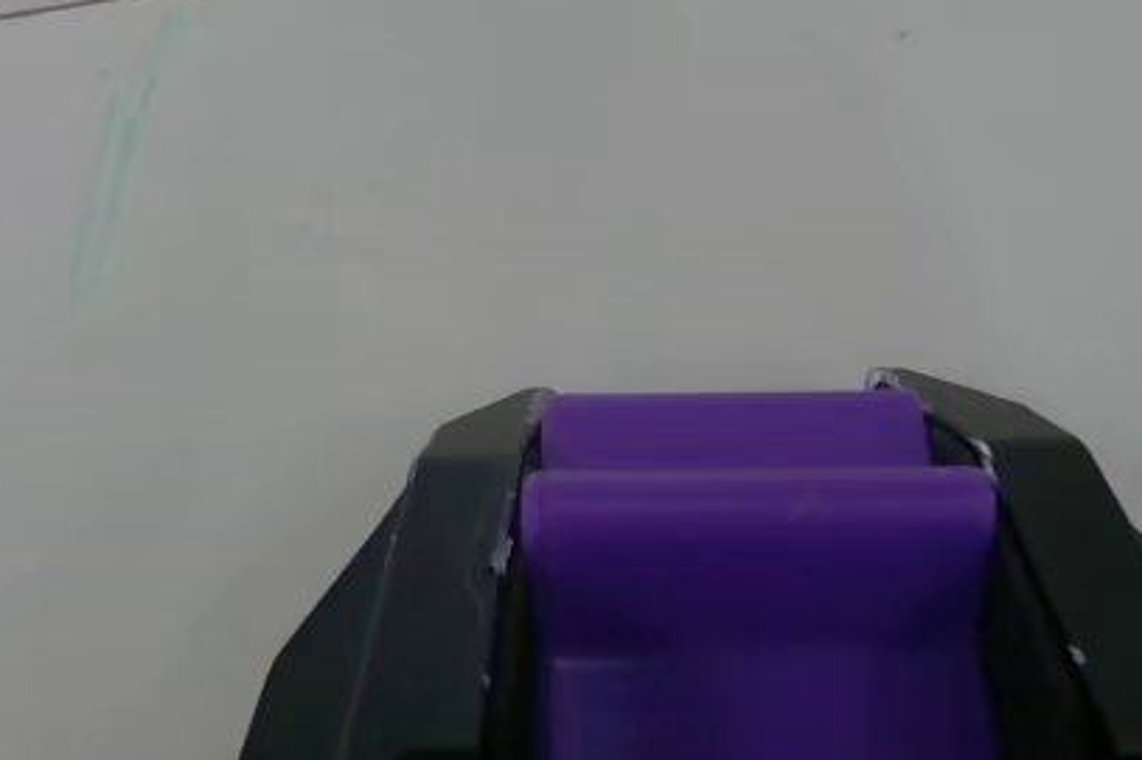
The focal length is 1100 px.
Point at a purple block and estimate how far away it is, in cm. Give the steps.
Pixel: (761, 677)
Edge pixels: (542, 659), (974, 651)
Apparent span = sqrt((974 - 542)^2 + (659 - 651)^2) = 432 px
Actual span: about 2.8 cm
Distance from the camera = focal length * actual span / apparent span = 1100 * 2.8 / 432 = 7.1 cm
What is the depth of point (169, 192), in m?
0.144
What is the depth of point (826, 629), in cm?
6.9
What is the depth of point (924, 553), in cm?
6.7
